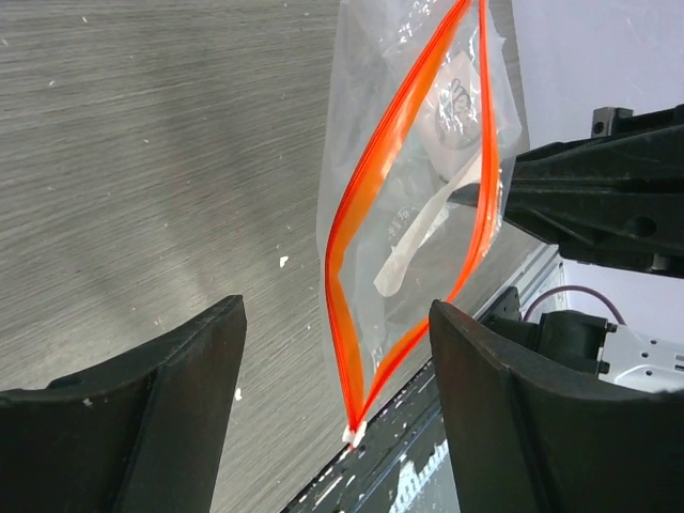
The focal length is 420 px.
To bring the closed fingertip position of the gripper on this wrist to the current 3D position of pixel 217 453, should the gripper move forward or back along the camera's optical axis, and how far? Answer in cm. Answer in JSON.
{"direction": "back", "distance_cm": 3.3}

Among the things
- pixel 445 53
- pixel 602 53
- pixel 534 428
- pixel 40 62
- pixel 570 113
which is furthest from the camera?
pixel 570 113

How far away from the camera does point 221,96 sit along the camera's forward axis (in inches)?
11.58

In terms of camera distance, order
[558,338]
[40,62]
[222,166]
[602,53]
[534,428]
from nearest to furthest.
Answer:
[534,428] → [40,62] → [222,166] → [558,338] → [602,53]

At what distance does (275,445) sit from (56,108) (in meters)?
0.278

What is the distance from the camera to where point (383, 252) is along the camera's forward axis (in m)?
0.194

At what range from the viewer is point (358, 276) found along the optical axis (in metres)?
0.196

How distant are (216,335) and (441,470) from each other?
19.39 inches

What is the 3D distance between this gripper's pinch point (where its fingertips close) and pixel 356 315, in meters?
0.053

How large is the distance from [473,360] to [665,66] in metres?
0.682

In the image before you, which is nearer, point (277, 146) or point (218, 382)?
point (218, 382)

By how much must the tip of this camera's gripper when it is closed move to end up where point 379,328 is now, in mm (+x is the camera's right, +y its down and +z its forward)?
(21, 18, 58)

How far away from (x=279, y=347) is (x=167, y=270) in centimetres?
11.1

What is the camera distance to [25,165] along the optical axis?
0.218m

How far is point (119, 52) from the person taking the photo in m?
0.247

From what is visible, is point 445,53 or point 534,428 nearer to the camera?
point 534,428

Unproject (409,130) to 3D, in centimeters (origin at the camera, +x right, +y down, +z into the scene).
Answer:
(2.7, -5.2, 17.1)

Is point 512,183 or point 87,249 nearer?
point 512,183

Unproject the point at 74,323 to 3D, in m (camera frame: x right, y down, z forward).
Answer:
(-0.153, 0.037, 0.236)

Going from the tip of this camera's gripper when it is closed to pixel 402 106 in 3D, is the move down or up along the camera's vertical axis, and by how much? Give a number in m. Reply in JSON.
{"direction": "up", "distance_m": 0.075}

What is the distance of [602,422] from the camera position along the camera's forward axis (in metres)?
0.050

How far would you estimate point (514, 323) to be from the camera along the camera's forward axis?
1.787ft

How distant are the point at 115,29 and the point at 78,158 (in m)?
0.081

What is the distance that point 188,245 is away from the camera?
0.925ft

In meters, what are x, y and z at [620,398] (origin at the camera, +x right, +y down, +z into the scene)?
(0.040, 0.020, 0.060)

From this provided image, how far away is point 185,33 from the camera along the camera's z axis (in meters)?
0.274

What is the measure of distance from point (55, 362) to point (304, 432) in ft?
0.665
